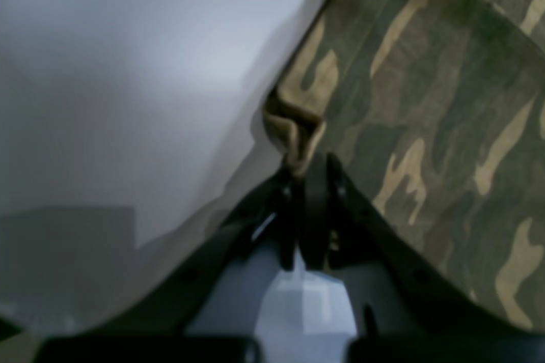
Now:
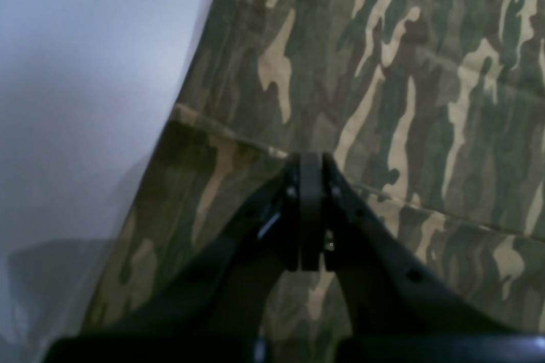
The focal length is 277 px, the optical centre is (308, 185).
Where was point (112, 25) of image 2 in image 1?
out of view
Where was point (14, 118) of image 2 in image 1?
out of view
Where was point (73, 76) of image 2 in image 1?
out of view
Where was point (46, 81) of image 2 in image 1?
out of view
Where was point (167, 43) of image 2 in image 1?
out of view
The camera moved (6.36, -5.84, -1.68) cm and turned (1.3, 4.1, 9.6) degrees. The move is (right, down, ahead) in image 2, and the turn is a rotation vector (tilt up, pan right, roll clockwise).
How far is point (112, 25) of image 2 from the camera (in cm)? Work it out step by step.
In image 1: out of view, so can't triangulate
Depth ≈ 13.7 cm
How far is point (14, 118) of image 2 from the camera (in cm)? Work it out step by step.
In image 1: out of view, so can't triangulate
Depth ≈ 12.4 cm
